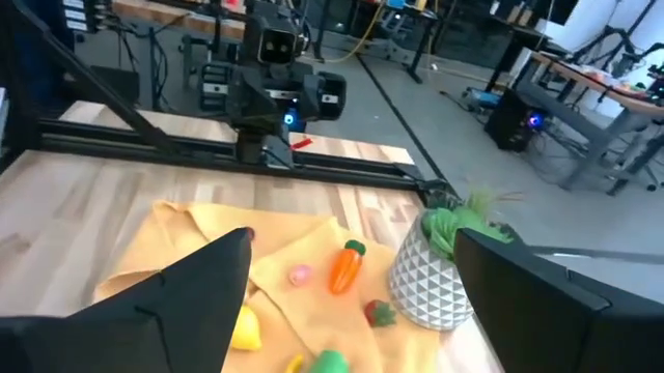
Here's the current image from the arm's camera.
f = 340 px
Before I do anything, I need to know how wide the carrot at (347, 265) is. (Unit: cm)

~3.5 cm.

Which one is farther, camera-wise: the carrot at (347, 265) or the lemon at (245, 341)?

The carrot.

